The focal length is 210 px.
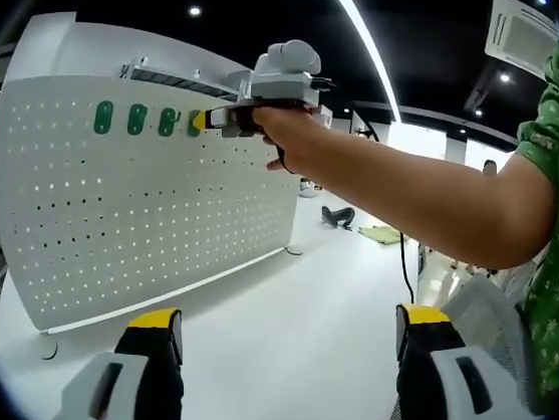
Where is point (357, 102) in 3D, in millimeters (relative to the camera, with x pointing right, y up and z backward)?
(2005, 2770, -4728)

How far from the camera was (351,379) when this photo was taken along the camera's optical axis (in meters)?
0.227

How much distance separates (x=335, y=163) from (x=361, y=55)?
3720 mm

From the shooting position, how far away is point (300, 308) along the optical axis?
0.395 m

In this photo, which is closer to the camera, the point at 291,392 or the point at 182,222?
the point at 291,392

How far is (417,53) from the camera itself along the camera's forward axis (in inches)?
79.87

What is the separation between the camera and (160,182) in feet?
0.963

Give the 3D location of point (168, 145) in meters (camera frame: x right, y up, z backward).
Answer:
(-0.173, 0.100, -0.286)

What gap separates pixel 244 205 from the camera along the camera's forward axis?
18.49 inches

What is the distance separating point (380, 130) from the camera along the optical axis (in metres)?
5.255

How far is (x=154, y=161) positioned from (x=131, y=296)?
0.234 m

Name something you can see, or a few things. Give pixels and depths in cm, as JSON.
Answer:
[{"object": "white perforated mounting plate", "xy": [151, 216], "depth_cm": 29.4}]

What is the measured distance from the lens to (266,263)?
1.834 feet

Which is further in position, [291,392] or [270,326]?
[270,326]

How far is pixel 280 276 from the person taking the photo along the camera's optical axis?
507 mm

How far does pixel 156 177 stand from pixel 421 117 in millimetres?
6120

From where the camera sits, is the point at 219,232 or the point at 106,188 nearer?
the point at 106,188

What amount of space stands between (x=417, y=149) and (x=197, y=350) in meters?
6.128
